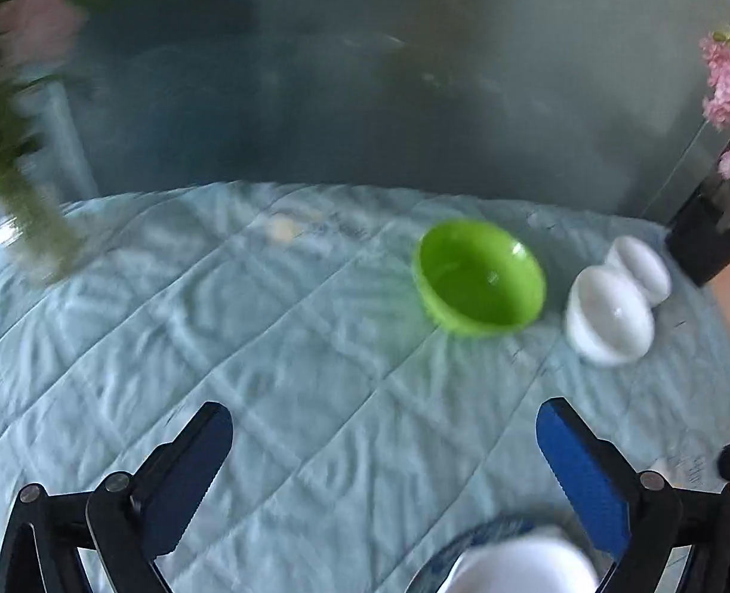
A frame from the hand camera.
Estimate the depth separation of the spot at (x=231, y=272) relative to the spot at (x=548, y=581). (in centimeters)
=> 14.5 centimetres
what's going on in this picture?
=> a gripper is reaching over a light blue quilted cloth with some bowls and cups on it, and there are pink flowers at the sides.
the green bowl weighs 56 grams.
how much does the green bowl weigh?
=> the green bowl weighs 56 grams.
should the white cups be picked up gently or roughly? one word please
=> gently
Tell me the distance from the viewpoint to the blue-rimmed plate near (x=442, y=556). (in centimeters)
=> 21.4 centimetres
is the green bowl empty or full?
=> it looks empty
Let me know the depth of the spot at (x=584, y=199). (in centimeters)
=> 60.7 centimetres
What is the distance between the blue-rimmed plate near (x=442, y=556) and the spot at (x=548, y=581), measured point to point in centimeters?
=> 8.9 centimetres
